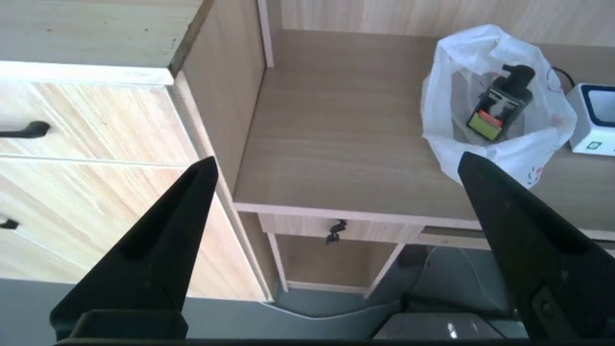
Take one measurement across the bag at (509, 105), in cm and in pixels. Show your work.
True size ≈ 22.1 cm
Edges: (422, 101), (573, 109)
Apparent size = √((573 − 422)² + (109 − 101)²) = 151 px
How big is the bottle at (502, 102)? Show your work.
True size ≈ 12.4 cm
Edges: (480, 134), (528, 67)
Apparent size = √((528 − 480)² + (134 − 67)²) = 82 px
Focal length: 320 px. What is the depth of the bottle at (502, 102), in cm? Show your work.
Depth = focal length × true size ÷ apparent size = 320 × 12.4 ÷ 82 = 48.4 cm
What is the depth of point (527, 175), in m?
0.446
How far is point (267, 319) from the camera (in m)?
1.026
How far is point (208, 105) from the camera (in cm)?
35.8
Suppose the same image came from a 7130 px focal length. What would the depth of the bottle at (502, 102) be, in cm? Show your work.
Depth = focal length × true size ÷ apparent size = 7130 × 12.4 ÷ 82 = 1078.2 cm
